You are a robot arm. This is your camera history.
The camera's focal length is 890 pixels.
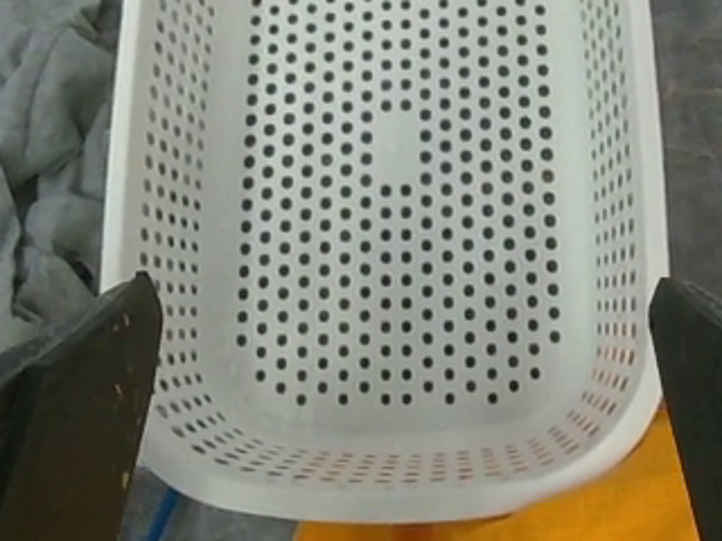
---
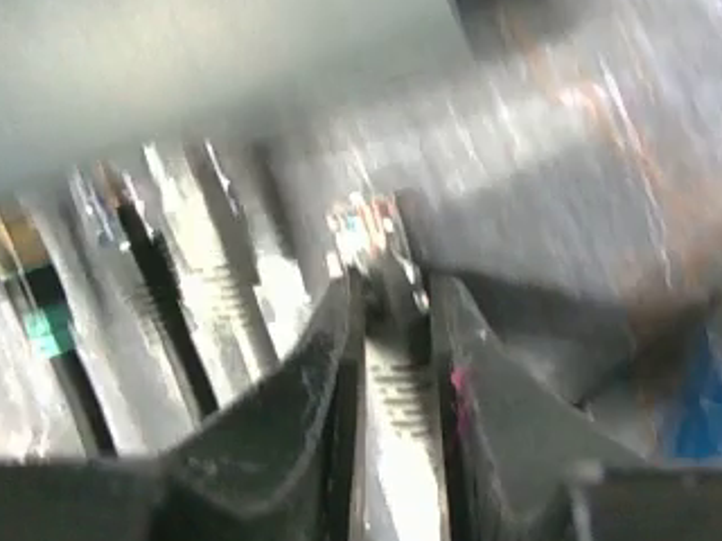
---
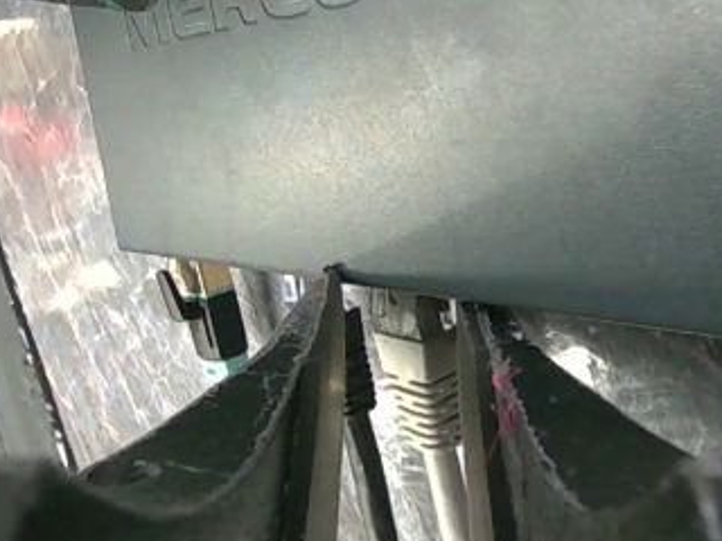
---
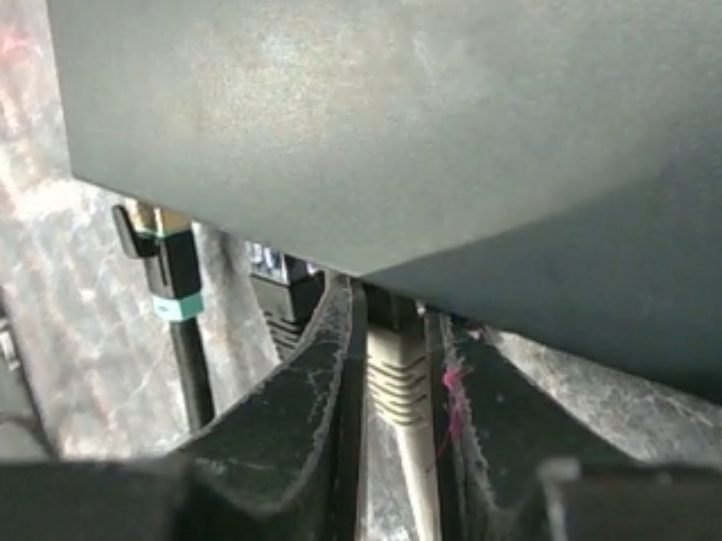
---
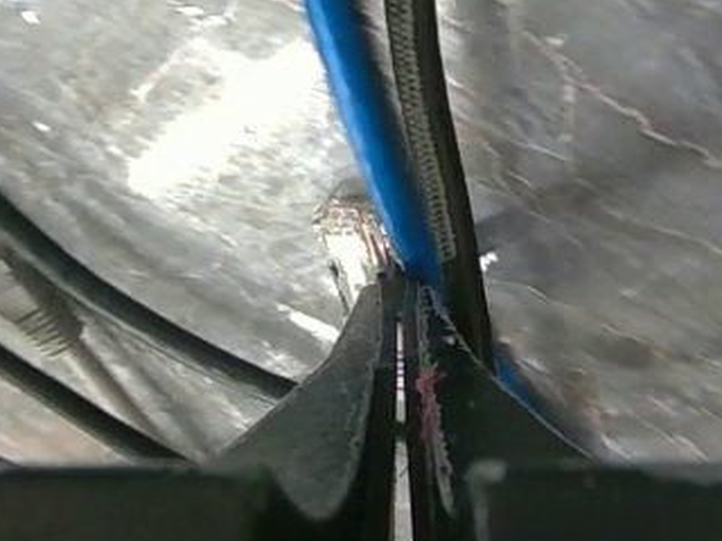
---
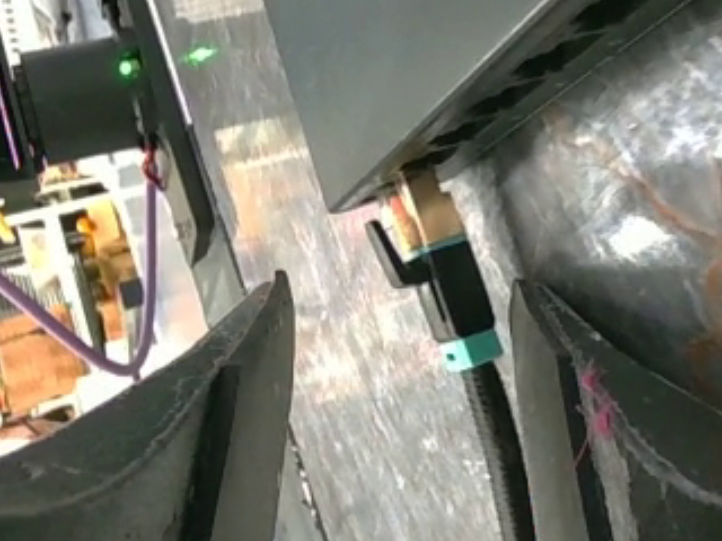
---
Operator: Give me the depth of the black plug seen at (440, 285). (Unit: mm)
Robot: ~148 mm
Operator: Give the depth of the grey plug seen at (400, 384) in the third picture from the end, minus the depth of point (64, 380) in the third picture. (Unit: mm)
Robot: -201 mm
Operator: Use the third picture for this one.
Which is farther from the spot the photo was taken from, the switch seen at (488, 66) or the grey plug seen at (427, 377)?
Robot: the grey plug
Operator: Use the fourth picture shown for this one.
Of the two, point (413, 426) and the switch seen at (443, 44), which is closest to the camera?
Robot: the switch seen at (443, 44)
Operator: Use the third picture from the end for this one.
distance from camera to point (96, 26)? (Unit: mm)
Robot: ~173 mm
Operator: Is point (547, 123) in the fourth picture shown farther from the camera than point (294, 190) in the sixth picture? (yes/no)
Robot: no
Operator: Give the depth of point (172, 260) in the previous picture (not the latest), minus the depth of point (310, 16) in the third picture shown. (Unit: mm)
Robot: 51 mm
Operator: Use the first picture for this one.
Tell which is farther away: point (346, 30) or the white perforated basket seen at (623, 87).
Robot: point (346, 30)
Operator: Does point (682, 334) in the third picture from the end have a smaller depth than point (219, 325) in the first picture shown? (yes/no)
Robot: yes
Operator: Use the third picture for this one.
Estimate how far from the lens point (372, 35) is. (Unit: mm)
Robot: ~124 mm
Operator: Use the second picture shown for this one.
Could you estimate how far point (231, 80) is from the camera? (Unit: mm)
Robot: ~132 mm
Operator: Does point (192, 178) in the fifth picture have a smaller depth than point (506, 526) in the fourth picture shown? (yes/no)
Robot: no
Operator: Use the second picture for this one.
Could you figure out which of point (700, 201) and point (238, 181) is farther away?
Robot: point (238, 181)
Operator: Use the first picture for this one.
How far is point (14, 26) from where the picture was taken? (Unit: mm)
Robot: ~494 mm
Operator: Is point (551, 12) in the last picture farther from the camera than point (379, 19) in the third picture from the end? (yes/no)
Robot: no
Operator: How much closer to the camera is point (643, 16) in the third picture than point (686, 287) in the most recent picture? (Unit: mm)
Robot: 21 mm
